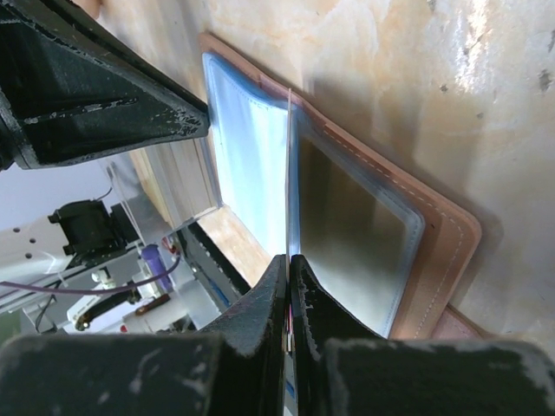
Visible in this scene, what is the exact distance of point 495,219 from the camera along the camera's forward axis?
0.086m

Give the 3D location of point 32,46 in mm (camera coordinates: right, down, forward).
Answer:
(-101, -67, 160)

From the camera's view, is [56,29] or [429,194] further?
[56,29]

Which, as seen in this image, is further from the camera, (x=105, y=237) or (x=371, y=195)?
(x=105, y=237)

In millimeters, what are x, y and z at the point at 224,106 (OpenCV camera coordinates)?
(-25, -48, 180)

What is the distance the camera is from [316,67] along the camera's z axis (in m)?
0.122

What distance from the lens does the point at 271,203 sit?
181 mm

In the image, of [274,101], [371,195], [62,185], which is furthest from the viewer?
[62,185]

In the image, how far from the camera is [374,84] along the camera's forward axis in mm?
103

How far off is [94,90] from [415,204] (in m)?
0.151

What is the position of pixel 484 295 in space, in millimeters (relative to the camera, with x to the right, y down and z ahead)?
(57, 24, 99)

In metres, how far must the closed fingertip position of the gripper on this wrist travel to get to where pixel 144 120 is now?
0.103

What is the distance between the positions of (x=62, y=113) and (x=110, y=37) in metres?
0.041

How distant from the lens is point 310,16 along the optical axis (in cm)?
11.4

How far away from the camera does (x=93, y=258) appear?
526 millimetres

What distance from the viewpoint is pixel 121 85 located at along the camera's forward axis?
0.175 metres

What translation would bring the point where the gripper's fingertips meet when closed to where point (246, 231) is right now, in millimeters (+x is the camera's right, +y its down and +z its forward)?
(-27, -4, 121)

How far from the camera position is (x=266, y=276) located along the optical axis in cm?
11.8

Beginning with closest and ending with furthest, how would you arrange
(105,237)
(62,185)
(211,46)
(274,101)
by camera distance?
(274,101)
(211,46)
(105,237)
(62,185)

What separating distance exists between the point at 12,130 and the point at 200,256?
1.044 ft

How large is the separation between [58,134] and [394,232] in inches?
6.37

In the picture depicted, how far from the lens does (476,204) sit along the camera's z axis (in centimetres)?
8.9

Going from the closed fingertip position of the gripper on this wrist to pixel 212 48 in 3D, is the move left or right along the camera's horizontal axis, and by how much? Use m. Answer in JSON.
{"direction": "left", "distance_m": 0.036}

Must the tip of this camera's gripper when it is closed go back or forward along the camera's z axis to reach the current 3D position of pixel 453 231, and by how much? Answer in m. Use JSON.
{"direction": "back", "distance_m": 0.052}

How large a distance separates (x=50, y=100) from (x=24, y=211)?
2.423 ft

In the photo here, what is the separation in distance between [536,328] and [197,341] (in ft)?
0.303

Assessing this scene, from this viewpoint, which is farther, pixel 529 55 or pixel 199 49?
pixel 199 49
